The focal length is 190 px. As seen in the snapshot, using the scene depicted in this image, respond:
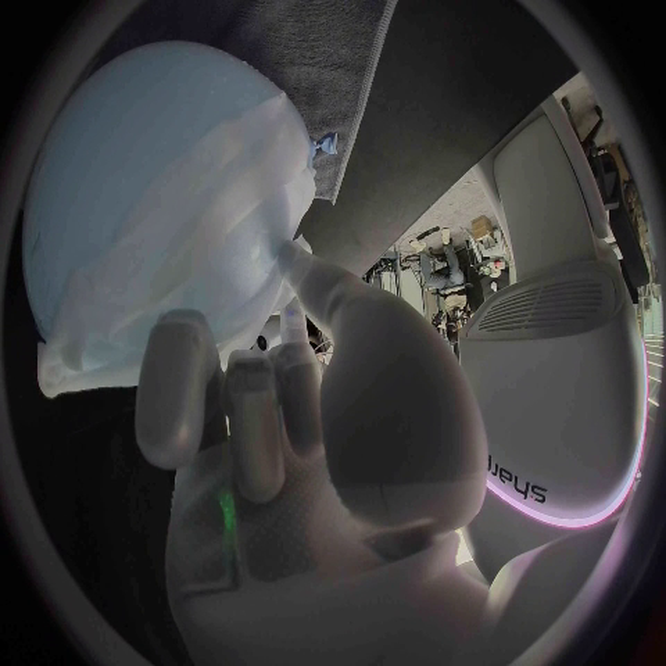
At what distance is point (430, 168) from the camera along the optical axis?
0.604 feet

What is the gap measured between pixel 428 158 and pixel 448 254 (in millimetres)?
2421

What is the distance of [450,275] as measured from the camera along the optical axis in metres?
2.122

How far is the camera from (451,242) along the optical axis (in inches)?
78.19

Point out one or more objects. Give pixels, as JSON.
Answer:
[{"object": "balloon", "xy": [118, 154]}, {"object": "thin white sheet face mask", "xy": [194, 271]}, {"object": "towel", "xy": [326, 63]}]

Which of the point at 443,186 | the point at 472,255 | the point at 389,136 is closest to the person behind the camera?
the point at 389,136

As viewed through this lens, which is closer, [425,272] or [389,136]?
[389,136]

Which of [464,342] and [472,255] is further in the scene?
[472,255]

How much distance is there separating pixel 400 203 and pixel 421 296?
11.204ft

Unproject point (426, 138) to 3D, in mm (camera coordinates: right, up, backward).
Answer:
(108, 170, -145)

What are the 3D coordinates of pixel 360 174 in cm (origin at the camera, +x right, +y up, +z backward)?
(4.1, 16.0, -20.2)

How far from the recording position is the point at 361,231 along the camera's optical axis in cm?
33.3

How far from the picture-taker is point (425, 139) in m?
0.147

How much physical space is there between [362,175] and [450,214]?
1.967 metres

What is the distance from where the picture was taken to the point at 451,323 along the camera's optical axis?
104.43 inches

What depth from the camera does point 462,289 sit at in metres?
2.191

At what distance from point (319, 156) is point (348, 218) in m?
0.136

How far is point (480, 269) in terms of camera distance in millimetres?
1871
